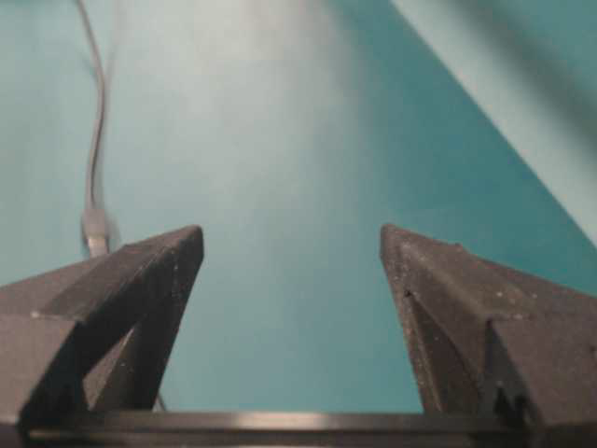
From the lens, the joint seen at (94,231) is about 0.433 metres away.
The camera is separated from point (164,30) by 0.616 metres.
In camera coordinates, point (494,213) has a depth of 0.485 metres.
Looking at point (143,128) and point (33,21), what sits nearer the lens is point (143,128).
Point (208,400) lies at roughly 0.362 metres from the camera.
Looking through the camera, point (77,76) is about 0.560 metres away.
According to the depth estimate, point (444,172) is 0.514 metres from the camera.
